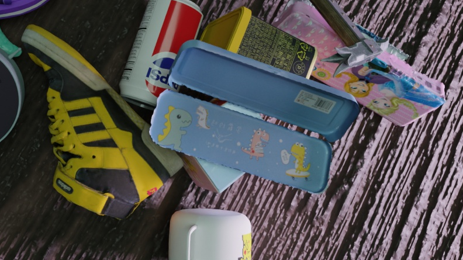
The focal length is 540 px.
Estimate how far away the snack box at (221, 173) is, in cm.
63.3
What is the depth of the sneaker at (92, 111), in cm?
60.3
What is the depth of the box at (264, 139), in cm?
57.6
